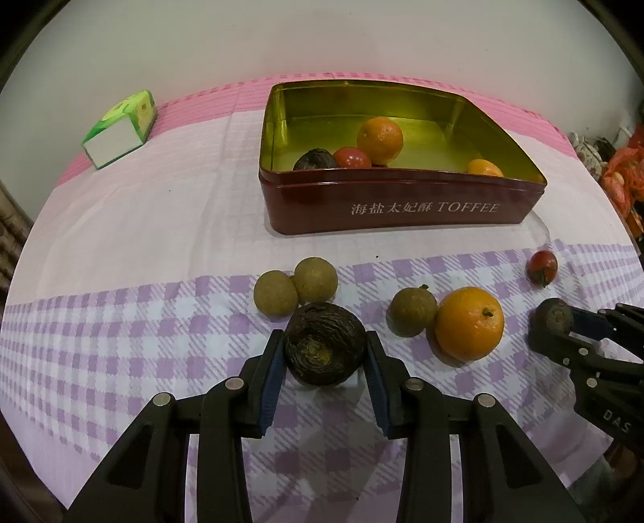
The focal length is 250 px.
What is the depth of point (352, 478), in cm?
9.3
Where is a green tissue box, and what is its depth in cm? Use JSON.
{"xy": [139, 113], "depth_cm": 22.8}
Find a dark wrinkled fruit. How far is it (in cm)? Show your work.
Location: (325, 340)
Edge pixels: (283, 344), (366, 344)
Apparent size = 366 - 283 = 83 px
Real size ≈ 3.7 cm
Distance from the camera = focal length * real size / apparent size = 250 * 3.7 / 83 = 11.1 cm
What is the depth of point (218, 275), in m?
0.150
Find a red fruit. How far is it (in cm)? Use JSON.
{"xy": [349, 157], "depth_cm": 16.8}
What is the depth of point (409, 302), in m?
0.121
